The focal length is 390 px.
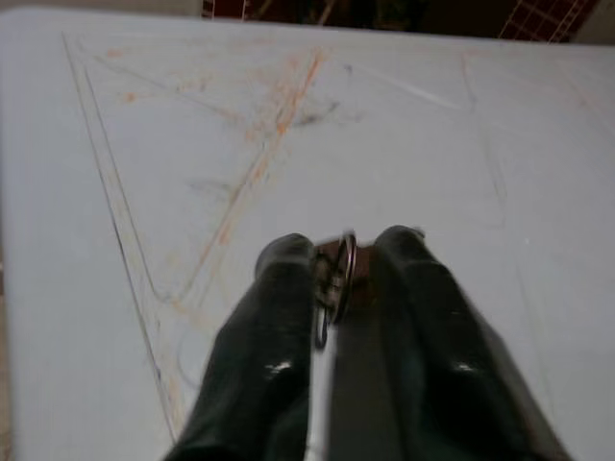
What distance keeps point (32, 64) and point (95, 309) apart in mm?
131

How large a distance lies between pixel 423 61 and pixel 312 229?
215 mm

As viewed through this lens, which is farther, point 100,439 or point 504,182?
point 504,182

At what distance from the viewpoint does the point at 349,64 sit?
25.1cm

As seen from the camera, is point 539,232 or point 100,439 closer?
point 100,439

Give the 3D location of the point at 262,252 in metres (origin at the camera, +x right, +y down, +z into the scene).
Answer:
(-0.014, 0.009, 0.125)

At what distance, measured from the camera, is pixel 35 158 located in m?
0.131

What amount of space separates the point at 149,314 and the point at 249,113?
0.111m

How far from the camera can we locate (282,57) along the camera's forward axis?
234 mm

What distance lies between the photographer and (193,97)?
0.181 metres

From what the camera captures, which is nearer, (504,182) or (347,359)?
(347,359)

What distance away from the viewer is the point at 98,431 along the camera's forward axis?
8.1 centimetres

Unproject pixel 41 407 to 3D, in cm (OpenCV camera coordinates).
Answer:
(-5.6, 3.9, 8.2)

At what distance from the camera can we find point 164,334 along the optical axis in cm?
9.9

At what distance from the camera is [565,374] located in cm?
12.1

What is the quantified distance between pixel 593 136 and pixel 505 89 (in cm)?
6.9

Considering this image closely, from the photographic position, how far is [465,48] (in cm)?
34.7

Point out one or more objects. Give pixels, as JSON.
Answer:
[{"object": "small silver key ring", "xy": [337, 279]}]
